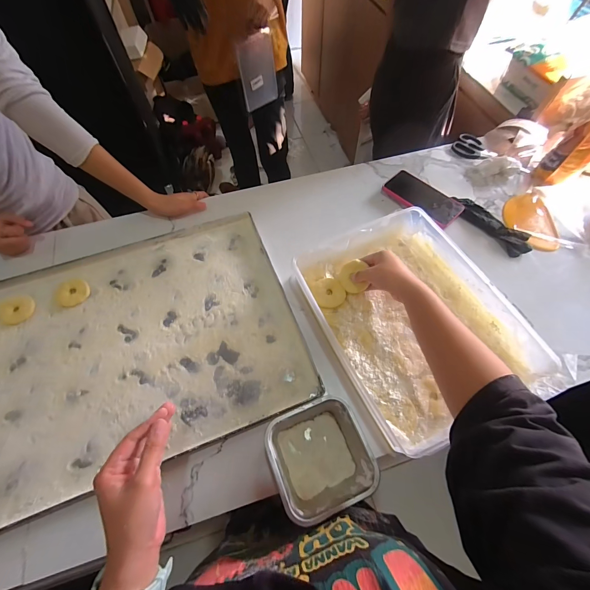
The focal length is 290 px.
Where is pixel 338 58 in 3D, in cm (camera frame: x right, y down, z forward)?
(25.8, -138.4, 170.4)

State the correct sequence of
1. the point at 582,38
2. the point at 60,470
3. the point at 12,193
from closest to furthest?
the point at 60,470, the point at 12,193, the point at 582,38

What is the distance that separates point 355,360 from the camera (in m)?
0.478

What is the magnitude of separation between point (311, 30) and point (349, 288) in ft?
7.375

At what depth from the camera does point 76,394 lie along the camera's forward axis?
0.473 m

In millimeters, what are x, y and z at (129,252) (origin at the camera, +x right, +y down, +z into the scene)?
(-336, -86, 589)

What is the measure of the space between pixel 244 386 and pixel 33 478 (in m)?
0.320

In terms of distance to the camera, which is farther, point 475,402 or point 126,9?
point 126,9

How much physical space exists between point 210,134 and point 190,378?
162.2 cm

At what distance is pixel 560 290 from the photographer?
0.555m

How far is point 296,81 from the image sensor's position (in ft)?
7.291

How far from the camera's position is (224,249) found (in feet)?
1.987

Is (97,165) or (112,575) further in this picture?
(97,165)

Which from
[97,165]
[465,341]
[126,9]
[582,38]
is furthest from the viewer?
[126,9]

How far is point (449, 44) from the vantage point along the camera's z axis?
0.621m

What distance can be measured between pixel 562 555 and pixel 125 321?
0.598m

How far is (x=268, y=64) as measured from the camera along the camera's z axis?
100.4 cm

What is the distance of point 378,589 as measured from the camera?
0.203 meters

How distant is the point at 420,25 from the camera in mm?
660

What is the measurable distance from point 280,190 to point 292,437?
20.28 inches

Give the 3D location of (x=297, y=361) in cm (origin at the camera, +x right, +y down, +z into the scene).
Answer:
(0.4, 11.4, 49.5)

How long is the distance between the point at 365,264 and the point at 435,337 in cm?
19.1

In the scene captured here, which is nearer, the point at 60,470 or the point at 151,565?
the point at 151,565
